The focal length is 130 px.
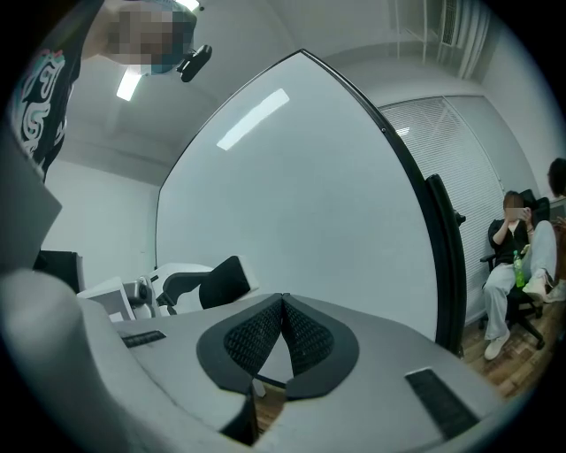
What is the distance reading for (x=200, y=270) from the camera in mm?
186

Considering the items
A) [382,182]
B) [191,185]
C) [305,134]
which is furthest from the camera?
[191,185]

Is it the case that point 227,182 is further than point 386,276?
Yes

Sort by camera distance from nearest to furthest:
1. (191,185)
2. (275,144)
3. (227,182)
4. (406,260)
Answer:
(406,260) < (275,144) < (227,182) < (191,185)

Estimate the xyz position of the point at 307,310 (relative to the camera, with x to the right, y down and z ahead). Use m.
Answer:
(0.016, 0.058, 0.082)

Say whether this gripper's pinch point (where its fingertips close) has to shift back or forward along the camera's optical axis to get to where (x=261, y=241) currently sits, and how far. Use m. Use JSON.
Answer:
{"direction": "forward", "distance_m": 0.116}

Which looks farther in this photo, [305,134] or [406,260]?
[305,134]

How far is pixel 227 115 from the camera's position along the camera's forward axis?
0.367 m

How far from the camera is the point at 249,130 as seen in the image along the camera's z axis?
28.2cm

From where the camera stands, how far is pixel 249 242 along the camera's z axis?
0.236m

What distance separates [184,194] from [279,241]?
475mm

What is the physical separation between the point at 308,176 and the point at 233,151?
22.8cm

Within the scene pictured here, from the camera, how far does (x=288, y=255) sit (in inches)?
7.65

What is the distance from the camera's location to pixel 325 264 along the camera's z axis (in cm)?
16.7

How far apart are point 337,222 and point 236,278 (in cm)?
14.4

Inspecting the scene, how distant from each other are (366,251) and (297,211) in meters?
0.107

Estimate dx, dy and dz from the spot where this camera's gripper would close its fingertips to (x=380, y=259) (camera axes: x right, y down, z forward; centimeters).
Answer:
(12.1, -1.3, 2.7)

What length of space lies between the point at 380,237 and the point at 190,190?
1.777 feet

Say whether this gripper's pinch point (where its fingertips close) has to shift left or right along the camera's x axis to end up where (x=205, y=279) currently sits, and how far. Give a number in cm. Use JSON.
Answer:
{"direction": "left", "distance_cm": 10.9}

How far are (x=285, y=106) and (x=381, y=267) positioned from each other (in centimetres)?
34.5

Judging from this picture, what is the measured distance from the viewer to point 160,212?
2.191 ft

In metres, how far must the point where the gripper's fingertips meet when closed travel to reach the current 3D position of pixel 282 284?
0.094

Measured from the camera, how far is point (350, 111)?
0.544ft

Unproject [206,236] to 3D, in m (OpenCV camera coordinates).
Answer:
(-0.197, 0.029, 0.315)

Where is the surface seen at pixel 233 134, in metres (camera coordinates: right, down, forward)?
(-0.140, -0.253, 0.320)

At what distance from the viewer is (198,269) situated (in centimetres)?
18.6

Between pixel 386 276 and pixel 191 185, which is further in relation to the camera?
pixel 191 185
